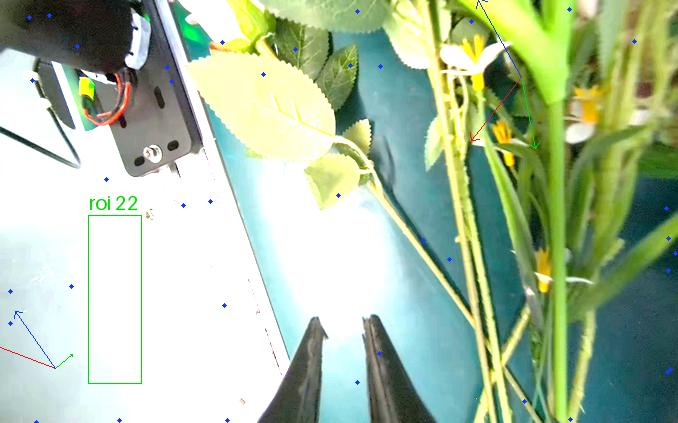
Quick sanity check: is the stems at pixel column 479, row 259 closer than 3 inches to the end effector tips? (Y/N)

N

